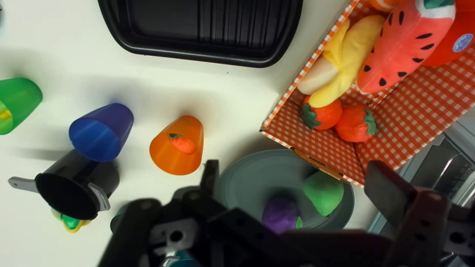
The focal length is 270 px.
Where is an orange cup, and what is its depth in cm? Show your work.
Location: (174, 162)
Edge pixels: (160, 168), (202, 126)
Size in the image = sqrt((202 - 160)^2 + (168 - 126)^2) = 59 px
Real size ≈ 9.2 cm
Depth = focal length * real size / size in the image = 270 * 9.2 / 59 = 42.1 cm
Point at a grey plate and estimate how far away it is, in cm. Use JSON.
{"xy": [243, 177], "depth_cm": 49.9}
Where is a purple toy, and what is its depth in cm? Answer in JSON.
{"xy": [279, 215], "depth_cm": 46.7}
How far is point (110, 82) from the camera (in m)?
0.43
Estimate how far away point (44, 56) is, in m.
0.42
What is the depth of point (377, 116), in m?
0.40
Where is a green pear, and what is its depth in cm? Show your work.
Location: (324, 192)
Edge pixels: (314, 174), (337, 206)
Size in the image = sqrt((337 - 314)^2 + (206 - 174)^2) = 39 px
Real size ≈ 6.0 cm
Depth = focal length * real size / size in the image = 270 * 6.0 / 39 = 41.5 cm
